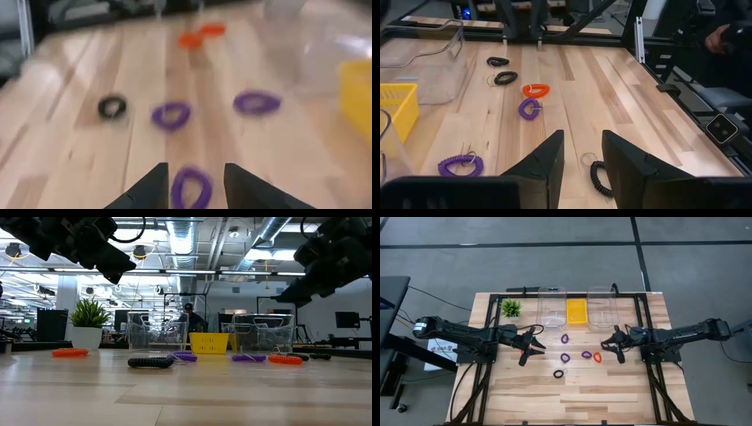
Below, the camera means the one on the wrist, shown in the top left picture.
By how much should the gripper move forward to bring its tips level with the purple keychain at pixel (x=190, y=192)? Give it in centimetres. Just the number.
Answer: 10.5
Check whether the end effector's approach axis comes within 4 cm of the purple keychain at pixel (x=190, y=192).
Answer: nope
